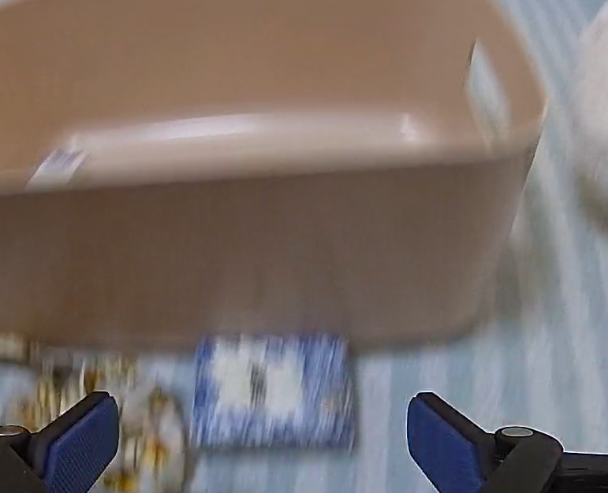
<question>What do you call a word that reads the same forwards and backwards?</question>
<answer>It is called a palindrome.</answer>
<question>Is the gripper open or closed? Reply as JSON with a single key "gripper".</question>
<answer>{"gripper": "open"}</answer>
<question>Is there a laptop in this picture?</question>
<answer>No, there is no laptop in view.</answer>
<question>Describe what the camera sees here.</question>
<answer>A tan plastic bin fills the upper part of a blurry view, resting on a light blue striped surface. In front of it are a flat blue-and-white item and something with a yellow, white and dark pattern, while part of a white object shows at the right edge. Two gripper fingers with blue pads reach in from the bottom corners.</answer>
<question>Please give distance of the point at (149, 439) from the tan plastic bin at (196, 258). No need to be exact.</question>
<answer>0.08 meters</answer>
